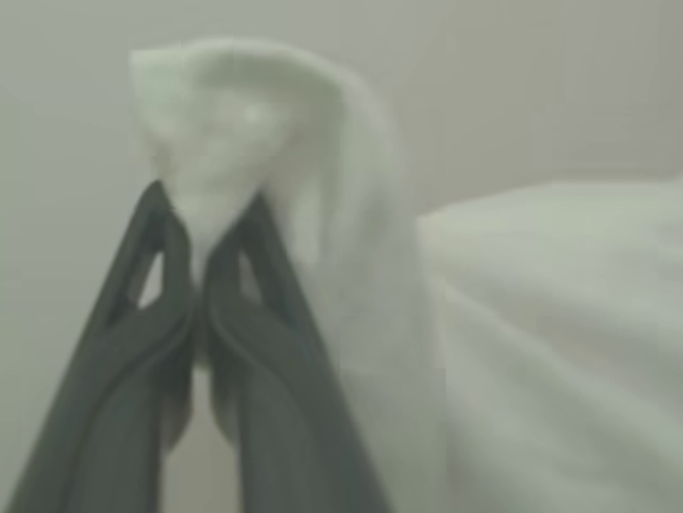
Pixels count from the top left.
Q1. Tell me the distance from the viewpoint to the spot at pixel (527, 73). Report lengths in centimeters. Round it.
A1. roughly 30 cm

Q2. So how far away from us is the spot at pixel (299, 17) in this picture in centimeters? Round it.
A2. roughly 28 cm

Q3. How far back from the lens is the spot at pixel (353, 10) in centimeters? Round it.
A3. roughly 29 cm

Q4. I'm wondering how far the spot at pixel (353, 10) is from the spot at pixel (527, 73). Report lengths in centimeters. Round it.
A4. roughly 7 cm

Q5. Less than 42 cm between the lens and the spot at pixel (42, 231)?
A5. yes

